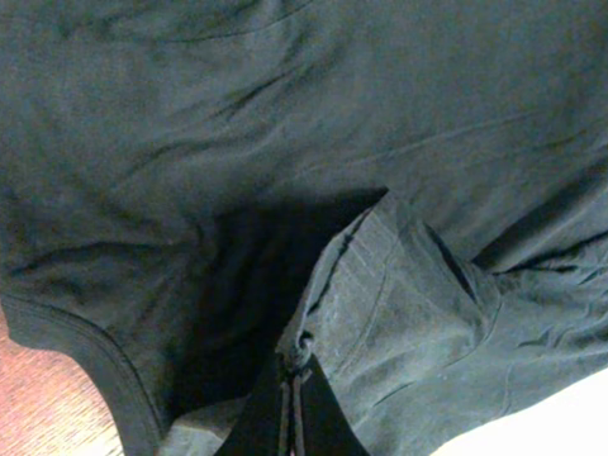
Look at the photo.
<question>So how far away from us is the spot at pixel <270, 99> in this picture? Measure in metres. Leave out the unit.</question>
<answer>0.231</answer>
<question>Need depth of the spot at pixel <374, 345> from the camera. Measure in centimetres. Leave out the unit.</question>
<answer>25.4</answer>
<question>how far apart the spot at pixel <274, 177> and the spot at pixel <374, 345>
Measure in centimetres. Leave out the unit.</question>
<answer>11.9</answer>
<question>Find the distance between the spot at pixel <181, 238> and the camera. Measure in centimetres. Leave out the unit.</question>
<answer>23.1</answer>
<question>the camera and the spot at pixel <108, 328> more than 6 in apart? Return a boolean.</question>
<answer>True</answer>
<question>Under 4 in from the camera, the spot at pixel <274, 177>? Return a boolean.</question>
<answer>False</answer>
